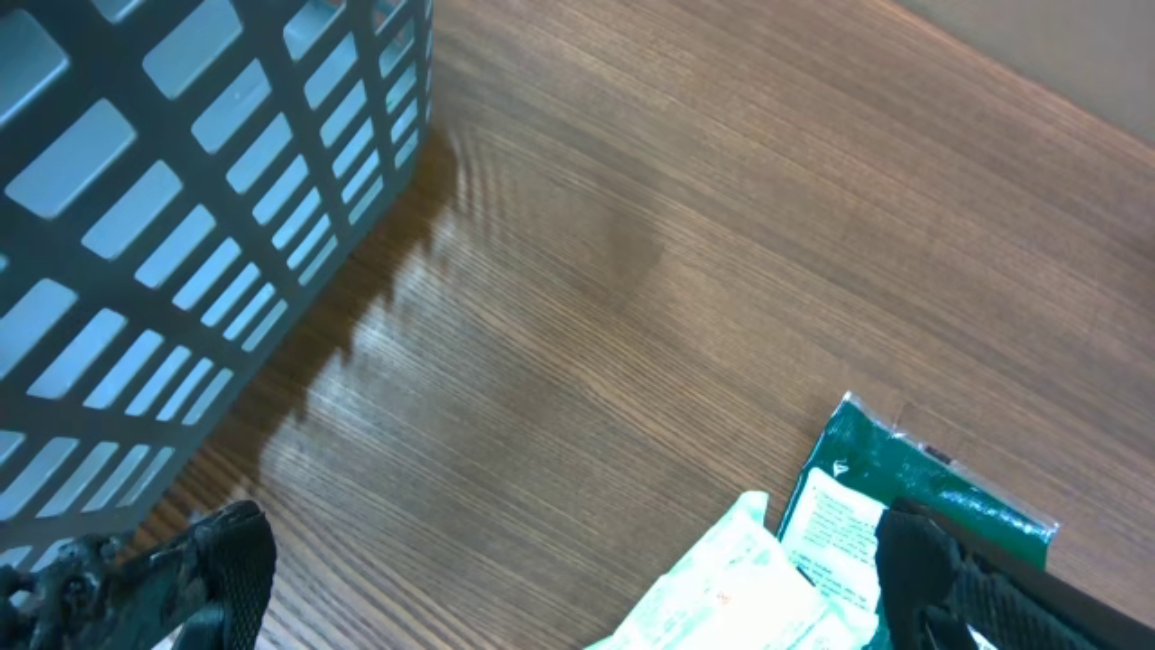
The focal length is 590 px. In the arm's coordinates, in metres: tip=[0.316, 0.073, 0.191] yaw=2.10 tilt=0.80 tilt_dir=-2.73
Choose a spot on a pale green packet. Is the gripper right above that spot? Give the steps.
Pale green packet: at (758, 578)
Where the gripper would land: (524, 531)
Offset right in the picture ≈ 0.112 m
Offset up in the picture ≈ -0.020 m
Picture right, in the arm's axes = (cos(yaw), sin(yaw)) = (cos(2.10), sin(2.10)) = (-0.505, 0.863)
Picture up, in the arm's axes = (-sin(yaw), cos(yaw)) = (-0.863, -0.505)
Move = offset right × picture right + offset up × picture up = 0.112 × (-0.505, 0.863) + (-0.020) × (-0.863, -0.505) = (-0.039, 0.107) m
Target = tip + move = (0.316, 0.073) + (-0.039, 0.107) = (0.277, 0.180) m
Length of the move = √((-0.039)² + 0.107²) = 0.114 m
Lined up (within 0.02 m)? 0.114 ≥ 0.02, so no
